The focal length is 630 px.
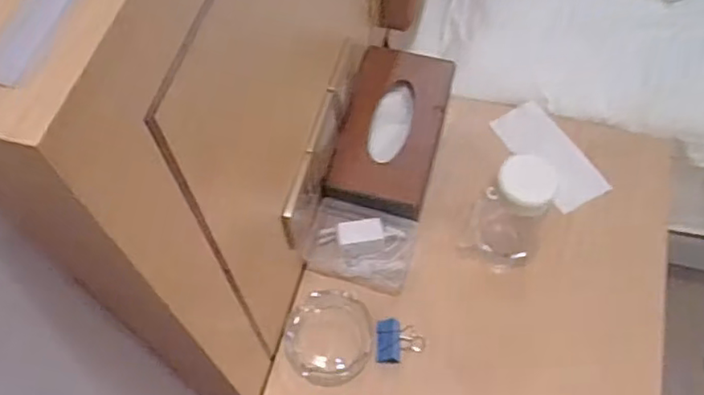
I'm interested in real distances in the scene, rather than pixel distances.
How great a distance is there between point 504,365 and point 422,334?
0.346 feet

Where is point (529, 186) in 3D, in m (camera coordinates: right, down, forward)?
(0.185, -0.011, 0.661)

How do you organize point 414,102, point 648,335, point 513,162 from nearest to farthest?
point 513,162 → point 648,335 → point 414,102

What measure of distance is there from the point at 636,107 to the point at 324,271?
20.74 inches

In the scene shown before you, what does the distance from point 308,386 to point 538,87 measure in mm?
547

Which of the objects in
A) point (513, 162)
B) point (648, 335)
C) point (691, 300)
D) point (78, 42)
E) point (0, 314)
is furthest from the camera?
point (691, 300)

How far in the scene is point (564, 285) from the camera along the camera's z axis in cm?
78.7

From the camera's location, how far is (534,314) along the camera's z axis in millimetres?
779

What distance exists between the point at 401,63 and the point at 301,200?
29.7 centimetres

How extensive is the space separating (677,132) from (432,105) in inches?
14.93

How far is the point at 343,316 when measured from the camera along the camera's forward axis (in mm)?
745

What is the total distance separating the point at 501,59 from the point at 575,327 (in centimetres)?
41.6

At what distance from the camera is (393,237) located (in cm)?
78.8

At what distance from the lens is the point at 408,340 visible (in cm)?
74.0

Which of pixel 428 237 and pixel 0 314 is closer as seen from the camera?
pixel 0 314

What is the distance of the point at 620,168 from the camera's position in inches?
34.13

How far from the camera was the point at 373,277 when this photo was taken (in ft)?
2.502

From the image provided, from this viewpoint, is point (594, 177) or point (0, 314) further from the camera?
point (594, 177)

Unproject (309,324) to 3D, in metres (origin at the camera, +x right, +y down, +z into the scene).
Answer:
(-0.050, 0.150, 0.744)

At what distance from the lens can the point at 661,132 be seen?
930 millimetres

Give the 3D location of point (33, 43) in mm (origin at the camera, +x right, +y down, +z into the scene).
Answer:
(-142, -68, 281)

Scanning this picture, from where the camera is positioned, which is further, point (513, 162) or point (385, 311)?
point (385, 311)

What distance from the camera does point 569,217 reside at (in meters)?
0.817
